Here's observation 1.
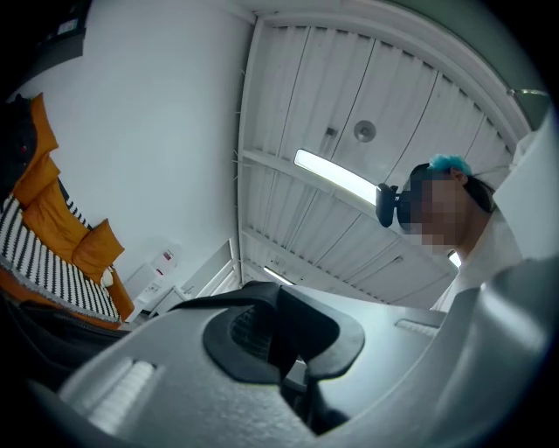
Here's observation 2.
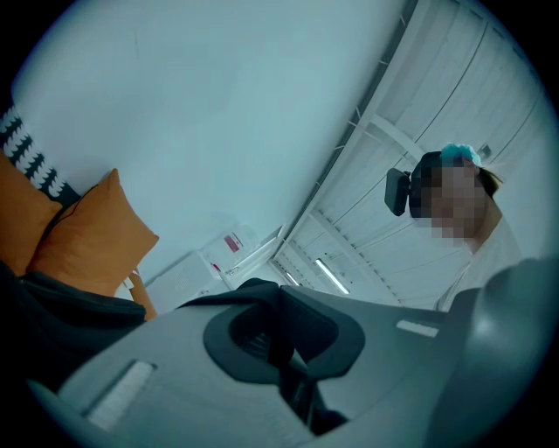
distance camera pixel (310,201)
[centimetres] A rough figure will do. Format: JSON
{"answer_cm": 256}
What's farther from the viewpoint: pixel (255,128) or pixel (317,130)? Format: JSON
{"answer": "pixel (317,130)"}
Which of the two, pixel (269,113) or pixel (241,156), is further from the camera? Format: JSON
{"answer": "pixel (241,156)"}
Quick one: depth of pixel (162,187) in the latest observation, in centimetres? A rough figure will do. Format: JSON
{"answer_cm": 48}
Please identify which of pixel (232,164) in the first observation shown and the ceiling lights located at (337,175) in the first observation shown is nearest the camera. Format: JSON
{"answer": "ceiling lights located at (337,175) in the first observation shown"}
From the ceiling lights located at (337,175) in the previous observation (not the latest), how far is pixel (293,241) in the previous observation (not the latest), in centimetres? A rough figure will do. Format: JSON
{"answer_cm": 192}
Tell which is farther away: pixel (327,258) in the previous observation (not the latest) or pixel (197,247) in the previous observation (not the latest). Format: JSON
{"answer": "pixel (327,258) in the previous observation (not the latest)"}
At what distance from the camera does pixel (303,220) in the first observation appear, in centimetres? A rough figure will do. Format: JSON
{"answer_cm": 244}
